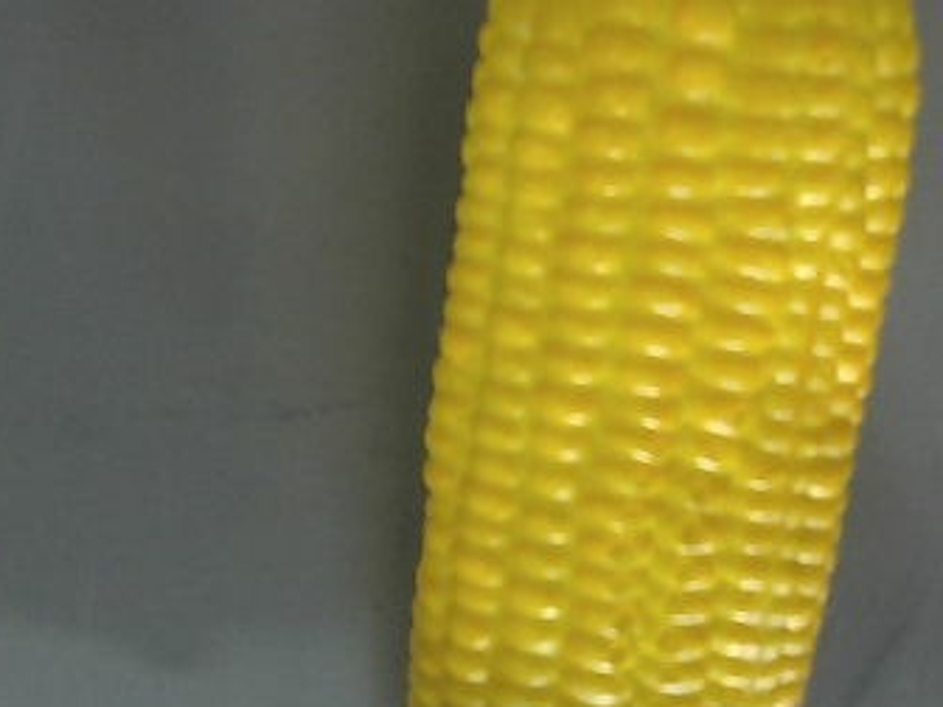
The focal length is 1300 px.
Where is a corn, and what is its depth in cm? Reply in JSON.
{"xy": [691, 122], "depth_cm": 13.2}
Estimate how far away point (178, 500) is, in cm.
17.4
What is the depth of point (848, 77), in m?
0.134
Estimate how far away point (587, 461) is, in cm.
13.7
